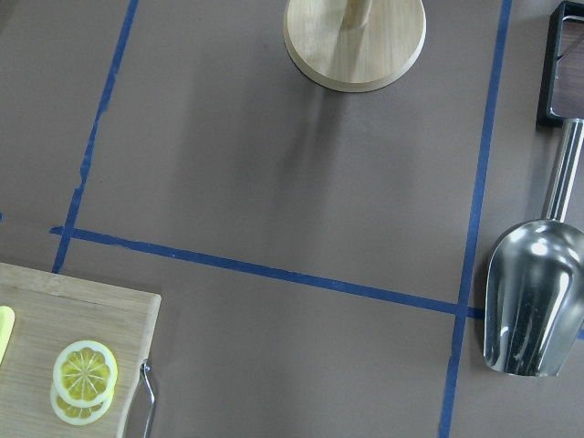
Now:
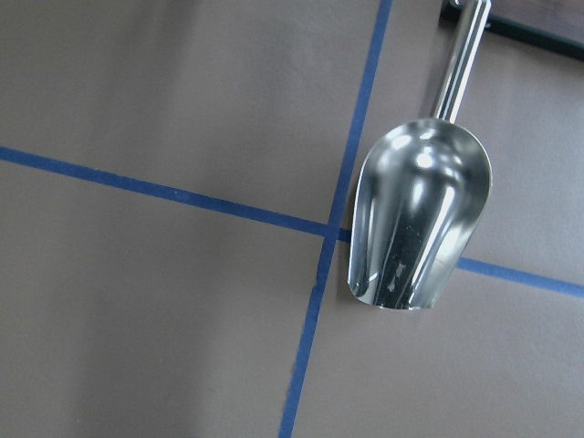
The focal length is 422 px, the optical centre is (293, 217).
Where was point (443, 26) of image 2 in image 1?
[540, 132]
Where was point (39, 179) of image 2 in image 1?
[231, 278]
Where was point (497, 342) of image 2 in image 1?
out of view
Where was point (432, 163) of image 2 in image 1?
[546, 251]
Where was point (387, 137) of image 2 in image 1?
[509, 235]
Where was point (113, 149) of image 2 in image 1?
[283, 251]
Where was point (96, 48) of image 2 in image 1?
[266, 175]
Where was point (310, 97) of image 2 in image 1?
[433, 199]
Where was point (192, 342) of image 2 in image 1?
[354, 405]
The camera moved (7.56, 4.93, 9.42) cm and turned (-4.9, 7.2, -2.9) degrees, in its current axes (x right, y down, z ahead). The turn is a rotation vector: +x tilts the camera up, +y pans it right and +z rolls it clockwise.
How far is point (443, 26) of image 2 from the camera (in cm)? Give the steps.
In image 1: (540, 132)
Lens distortion: small
Corrected for the turn = (540, 132) rotated by (4.9, -7.2, 2.9) degrees = (482, 111)
Disparity in y = 111 − 26 = 85 px
Pixels from centre = 111 − 217 = -106 px
Depth = (focal length × move down − pixels from centre × move ahead) / disparity = (422 × 4.93 − (-106) × 9.42) / 85 = (2080.46 − (-998.52)) / 85 = 3078.98 / 85 = 36.2 cm
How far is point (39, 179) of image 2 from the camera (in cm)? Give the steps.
In image 1: (231, 278)
Lens distortion: small
Corrected for the turn = (231, 278) rotated by (4.9, -7.2, 2.9) degrees = (174, 238)
Disparity in x = 174 − 39 = 135 px
Pixels from centre = 174 − 293 = -119 px
Depth = (focal length × move right − pixels from centre × move ahead) / disparity = (422 × 7.56 − (-119) × 9.42) / 135 = (3190.32 − (-1120.98)) / 135 = 4311.3 / 135 = 31.9 cm
